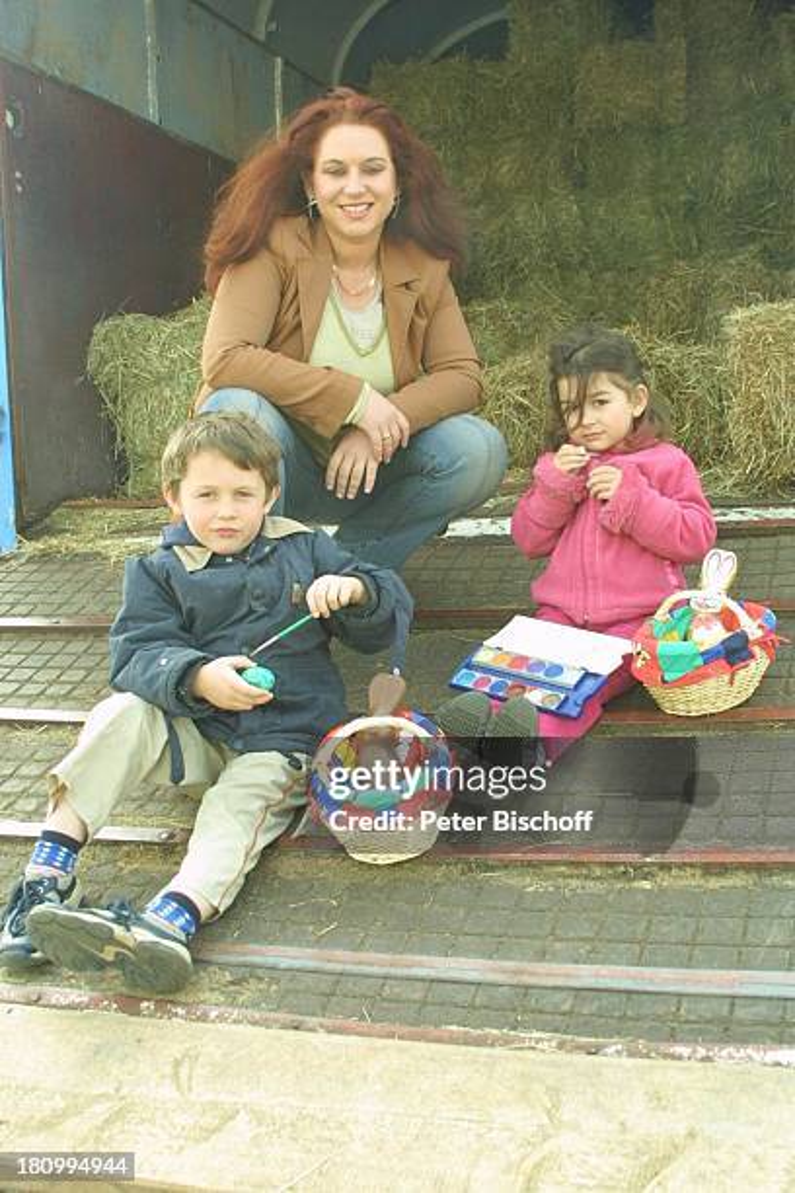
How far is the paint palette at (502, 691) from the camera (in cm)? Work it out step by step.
Edges: (452, 676), (564, 704)
True size ≈ 21.0 cm
Size in pixels = √((564 - 452)² + (704 - 676)²) = 115 px
Focal length ≈ 1390 px
Distance = focal length × true size / size in pixels = 1390 × 21.0 / 115 = 253.8 cm
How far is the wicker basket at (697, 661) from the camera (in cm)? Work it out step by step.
Edges: (633, 647), (779, 646)
True size ≈ 26.3 cm
Size in pixels = √((779 - 633)² + (647 - 646)²) = 146 px
Distance = focal length × true size / size in pixels = 1390 × 26.3 / 146 = 250.4 cm
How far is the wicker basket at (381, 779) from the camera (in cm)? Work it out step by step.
Edges: (381, 715), (381, 866)
True size ≈ 24.2 cm
Size in pixels = 866 - 715 = 151 px
Distance = focal length × true size / size in pixels = 1390 × 24.2 / 151 = 222.8 cm
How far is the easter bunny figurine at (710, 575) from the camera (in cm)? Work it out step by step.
Edges: (725, 549), (706, 610)
True size ≈ 11.7 cm
Size in pixels = √((725 - 706)² + (610 - 549)²) = 64 px
Distance = focal length × true size / size in pixels = 1390 × 11.7 / 64 = 254.1 cm
